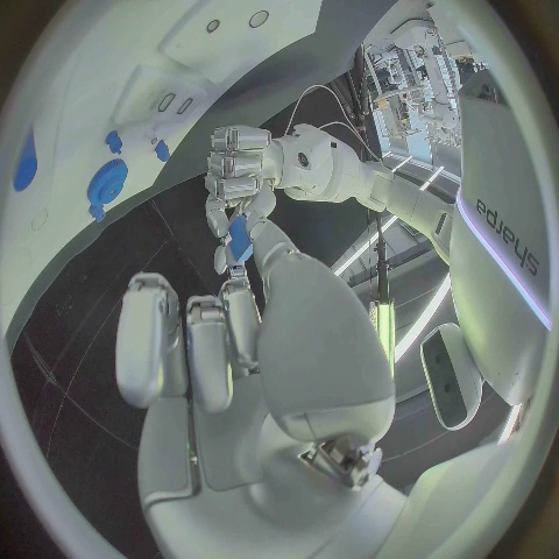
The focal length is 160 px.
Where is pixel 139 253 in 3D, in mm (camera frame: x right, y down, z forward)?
(-660, -101, 594)

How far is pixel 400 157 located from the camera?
2.983 m

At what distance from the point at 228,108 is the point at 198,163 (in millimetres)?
245

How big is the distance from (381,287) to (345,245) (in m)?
0.797

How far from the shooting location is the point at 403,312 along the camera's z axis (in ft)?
7.187

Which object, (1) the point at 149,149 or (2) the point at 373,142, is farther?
(2) the point at 373,142

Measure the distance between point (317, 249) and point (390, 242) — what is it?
2.745m

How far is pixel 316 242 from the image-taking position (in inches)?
47.18

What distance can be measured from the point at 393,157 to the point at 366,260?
284.2 cm

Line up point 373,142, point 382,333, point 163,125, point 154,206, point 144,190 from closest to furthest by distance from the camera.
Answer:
point 163,125
point 144,190
point 382,333
point 154,206
point 373,142

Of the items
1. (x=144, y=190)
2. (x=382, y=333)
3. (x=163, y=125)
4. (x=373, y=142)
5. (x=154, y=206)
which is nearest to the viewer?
(x=163, y=125)

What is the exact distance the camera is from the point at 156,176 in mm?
255

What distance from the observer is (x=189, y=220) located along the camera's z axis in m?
0.829

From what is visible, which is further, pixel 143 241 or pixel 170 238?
pixel 170 238

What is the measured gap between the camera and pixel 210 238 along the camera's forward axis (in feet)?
2.986

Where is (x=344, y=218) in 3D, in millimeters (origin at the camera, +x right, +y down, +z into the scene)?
(581, -405, 1196)

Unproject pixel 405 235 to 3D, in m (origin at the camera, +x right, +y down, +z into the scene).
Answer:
(2.868, -0.756, 2.667)

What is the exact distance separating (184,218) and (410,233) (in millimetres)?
3973

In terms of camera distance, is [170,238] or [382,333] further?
[170,238]

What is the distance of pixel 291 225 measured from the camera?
3.530ft

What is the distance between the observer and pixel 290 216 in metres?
1.046

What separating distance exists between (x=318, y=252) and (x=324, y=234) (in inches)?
4.84

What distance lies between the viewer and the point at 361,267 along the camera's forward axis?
9.628 ft
